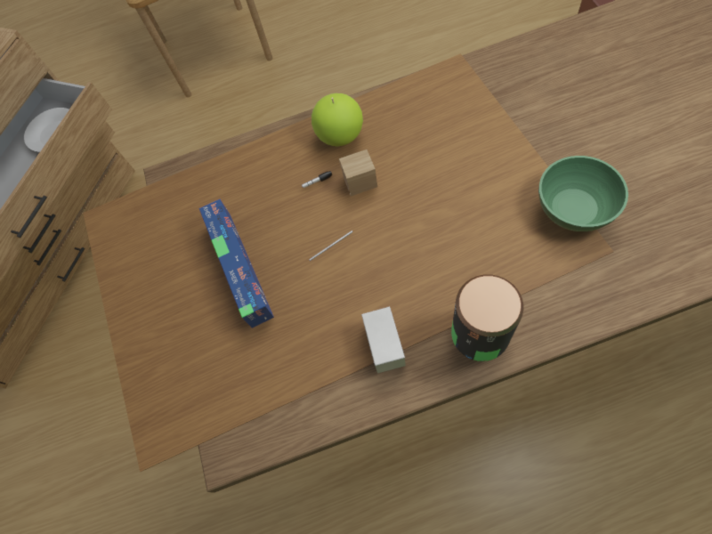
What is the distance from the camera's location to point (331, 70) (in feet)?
7.106

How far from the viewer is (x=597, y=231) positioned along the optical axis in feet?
2.343

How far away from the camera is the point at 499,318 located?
565 mm

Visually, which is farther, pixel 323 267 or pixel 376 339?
pixel 323 267

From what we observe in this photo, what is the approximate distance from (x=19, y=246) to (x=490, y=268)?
4.418ft

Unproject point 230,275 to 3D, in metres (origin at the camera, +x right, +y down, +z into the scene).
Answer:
(-0.171, 0.011, 0.702)

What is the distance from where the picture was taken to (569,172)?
73.2 cm

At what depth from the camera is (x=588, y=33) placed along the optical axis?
87.2 centimetres

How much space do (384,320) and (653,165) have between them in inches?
18.10

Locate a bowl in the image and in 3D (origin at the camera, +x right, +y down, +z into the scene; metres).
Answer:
(582, 193), at (0.322, -0.104, 0.737)

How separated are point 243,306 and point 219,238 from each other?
0.375ft

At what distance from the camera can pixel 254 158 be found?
84.1cm

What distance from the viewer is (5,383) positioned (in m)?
1.721

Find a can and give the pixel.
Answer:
(486, 317)

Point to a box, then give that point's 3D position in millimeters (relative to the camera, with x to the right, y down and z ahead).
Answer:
(236,264), at (-164, -3, 708)

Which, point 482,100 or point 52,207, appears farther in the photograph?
point 52,207

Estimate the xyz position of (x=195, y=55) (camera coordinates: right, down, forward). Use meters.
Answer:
(-0.714, -0.940, 2.304)

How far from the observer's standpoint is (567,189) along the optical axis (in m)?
0.742

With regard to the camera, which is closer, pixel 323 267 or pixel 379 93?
pixel 323 267

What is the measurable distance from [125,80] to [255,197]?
1858 mm
